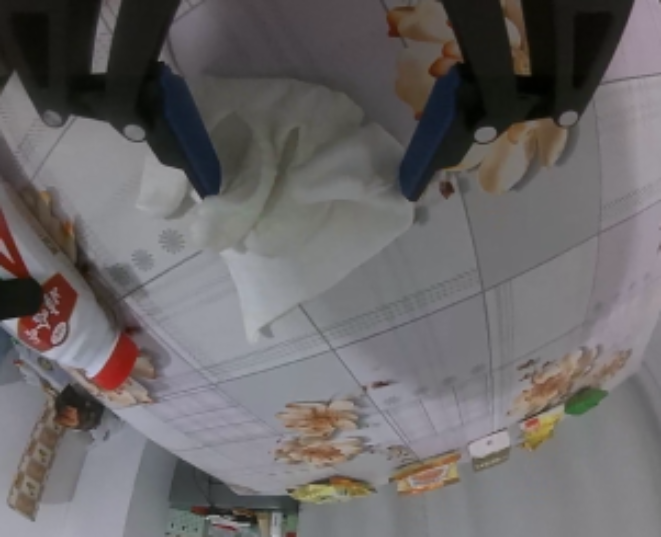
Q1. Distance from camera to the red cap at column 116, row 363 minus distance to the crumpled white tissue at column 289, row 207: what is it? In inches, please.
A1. 1.1 in

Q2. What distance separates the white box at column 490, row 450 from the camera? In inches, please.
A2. 11.6 in

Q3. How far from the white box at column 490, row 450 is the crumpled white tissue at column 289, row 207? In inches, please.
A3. 14.6 in

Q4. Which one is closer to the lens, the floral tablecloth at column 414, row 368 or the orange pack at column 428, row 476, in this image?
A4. the floral tablecloth

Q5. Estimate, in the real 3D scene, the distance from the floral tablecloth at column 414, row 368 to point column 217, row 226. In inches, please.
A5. 6.5 in

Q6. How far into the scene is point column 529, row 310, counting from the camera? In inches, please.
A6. 7.2 in

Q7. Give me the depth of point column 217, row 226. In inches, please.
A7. 4.6 in

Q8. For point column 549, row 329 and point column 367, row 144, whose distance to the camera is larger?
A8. point column 549, row 329

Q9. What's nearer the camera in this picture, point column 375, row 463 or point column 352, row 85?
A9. point column 352, row 85

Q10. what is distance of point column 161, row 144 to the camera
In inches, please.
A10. 2.9 in

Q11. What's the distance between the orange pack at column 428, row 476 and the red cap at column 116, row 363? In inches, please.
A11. 15.3 in

